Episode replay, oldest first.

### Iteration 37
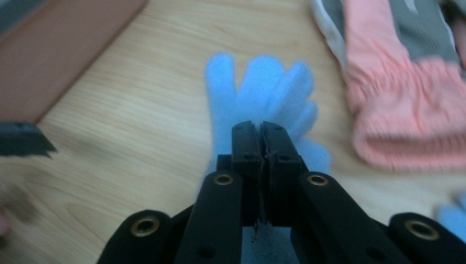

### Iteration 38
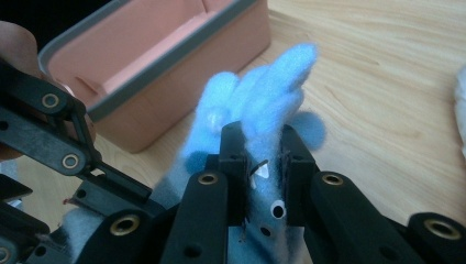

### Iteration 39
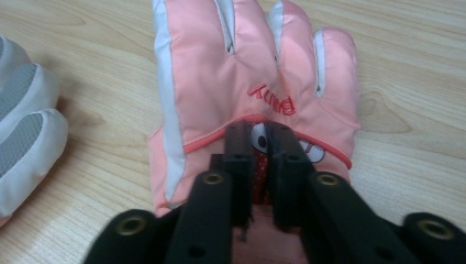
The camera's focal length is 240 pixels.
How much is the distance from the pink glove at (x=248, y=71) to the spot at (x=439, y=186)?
10.6 cm
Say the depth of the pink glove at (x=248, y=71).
10.0 cm
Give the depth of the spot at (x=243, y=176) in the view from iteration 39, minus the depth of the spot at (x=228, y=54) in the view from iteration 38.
-20.8 cm
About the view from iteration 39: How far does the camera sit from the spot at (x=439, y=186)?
11.2 cm
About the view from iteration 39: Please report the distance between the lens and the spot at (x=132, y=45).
16.7 cm
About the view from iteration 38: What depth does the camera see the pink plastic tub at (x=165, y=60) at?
22.8 cm
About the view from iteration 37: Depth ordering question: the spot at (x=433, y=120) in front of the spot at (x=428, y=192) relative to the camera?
yep
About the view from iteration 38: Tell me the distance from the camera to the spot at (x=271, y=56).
31.3 cm
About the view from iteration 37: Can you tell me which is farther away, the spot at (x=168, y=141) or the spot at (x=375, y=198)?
the spot at (x=168, y=141)
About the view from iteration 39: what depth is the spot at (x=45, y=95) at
12.9 cm
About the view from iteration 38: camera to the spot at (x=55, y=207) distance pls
27.1 cm
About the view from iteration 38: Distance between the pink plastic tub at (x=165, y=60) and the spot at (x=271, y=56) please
14.8 cm
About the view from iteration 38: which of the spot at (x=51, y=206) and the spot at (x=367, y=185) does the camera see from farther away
the spot at (x=51, y=206)
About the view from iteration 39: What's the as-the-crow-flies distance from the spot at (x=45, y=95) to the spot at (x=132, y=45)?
6.4 cm
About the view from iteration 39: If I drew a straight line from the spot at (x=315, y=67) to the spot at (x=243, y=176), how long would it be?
6.4 cm
